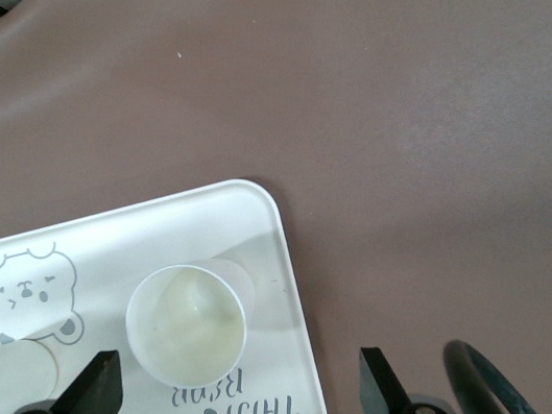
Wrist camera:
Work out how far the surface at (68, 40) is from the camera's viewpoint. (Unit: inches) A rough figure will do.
13 in
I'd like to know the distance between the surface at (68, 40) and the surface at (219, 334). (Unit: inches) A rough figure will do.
11 in
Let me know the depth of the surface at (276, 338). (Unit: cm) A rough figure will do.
32 cm
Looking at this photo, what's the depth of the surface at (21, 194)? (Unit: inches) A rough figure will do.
14 in
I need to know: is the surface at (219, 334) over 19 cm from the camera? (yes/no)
yes
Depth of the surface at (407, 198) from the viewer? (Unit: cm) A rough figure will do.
31 cm
